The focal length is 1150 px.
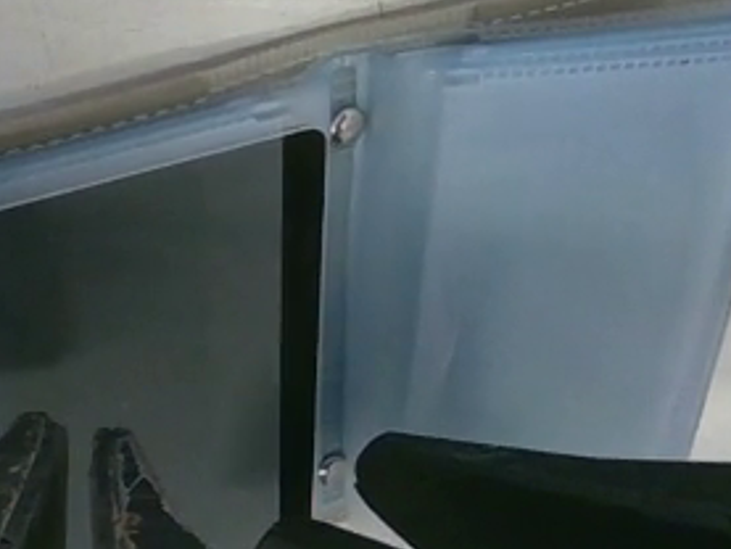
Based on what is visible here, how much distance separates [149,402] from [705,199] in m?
0.095

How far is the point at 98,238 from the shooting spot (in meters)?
0.160

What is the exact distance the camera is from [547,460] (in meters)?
0.182

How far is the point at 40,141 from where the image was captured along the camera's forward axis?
0.506ft

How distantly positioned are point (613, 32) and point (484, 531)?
79mm

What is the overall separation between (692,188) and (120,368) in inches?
3.75

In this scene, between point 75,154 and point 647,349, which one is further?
point 647,349

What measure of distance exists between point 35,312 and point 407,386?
0.226 feet

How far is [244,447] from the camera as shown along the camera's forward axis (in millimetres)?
192

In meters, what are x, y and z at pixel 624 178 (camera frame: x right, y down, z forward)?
(0.039, -0.015, 0.192)

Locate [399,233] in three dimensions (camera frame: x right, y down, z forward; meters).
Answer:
(0.004, -0.006, 0.185)

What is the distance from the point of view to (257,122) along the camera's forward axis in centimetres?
16.4

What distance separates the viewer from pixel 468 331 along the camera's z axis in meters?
0.198

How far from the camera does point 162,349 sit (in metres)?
0.174

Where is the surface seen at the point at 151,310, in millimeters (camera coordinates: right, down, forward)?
(-32, 5, 170)

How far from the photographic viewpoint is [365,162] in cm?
18.0

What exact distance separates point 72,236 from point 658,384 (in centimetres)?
11.2

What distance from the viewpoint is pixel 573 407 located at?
21.3 centimetres

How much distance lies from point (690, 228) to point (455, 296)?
40mm
